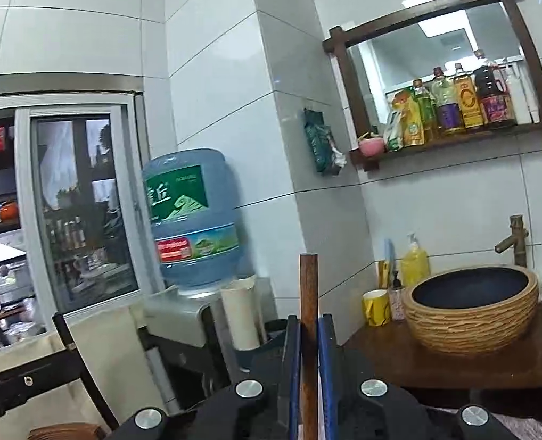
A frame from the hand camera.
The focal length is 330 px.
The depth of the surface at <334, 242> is 99 centimeters.
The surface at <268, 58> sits 88 centimeters from the camera.
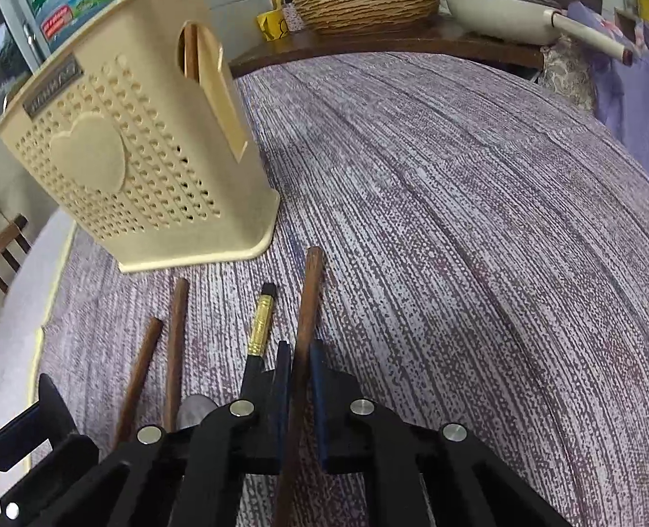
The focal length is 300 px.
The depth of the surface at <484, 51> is 43 centimeters.
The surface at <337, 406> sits 8 centimeters from the camera.
